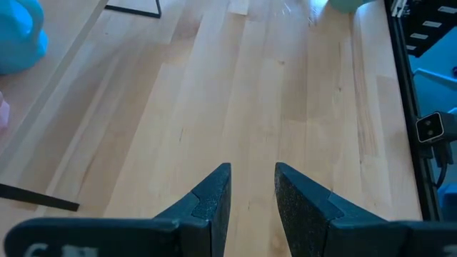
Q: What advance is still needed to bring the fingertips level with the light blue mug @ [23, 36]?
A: 142 millimetres
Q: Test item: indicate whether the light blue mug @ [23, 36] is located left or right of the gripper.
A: left
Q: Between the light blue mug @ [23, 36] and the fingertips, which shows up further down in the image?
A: the fingertips
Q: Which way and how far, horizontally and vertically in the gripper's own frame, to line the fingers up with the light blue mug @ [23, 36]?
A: 211 millimetres left, 66 millimetres up
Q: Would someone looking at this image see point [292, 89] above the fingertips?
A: yes
